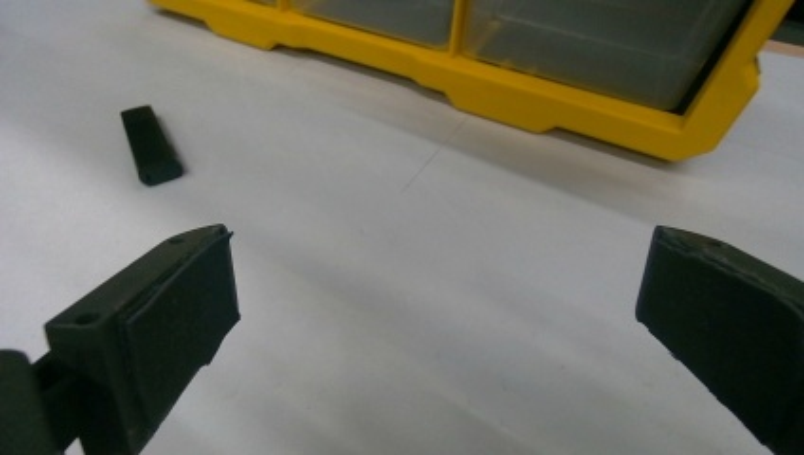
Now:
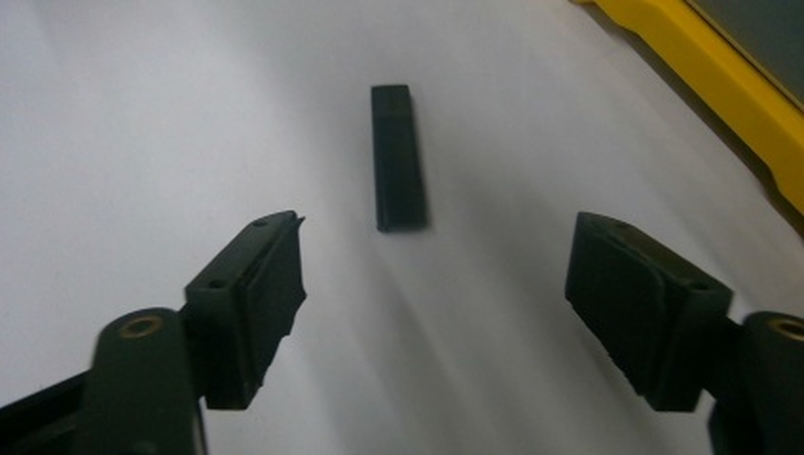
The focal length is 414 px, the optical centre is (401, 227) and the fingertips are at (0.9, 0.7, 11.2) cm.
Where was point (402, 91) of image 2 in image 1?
[146, 109]
